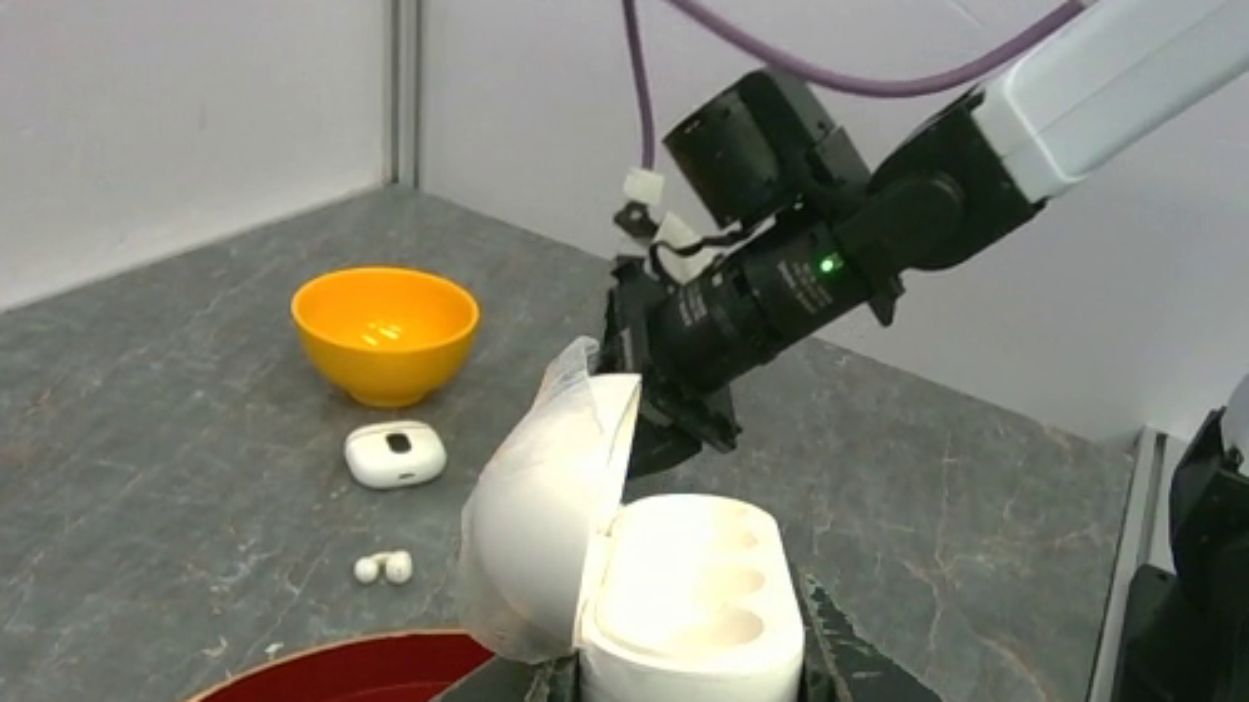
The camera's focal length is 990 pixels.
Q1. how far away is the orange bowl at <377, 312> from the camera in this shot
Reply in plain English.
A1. Roughly 64.4 cm from the viewpoint.

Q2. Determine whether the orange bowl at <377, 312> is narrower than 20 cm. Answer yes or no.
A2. yes

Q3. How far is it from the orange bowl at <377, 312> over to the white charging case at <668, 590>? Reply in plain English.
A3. Straight line: 58.7 cm.

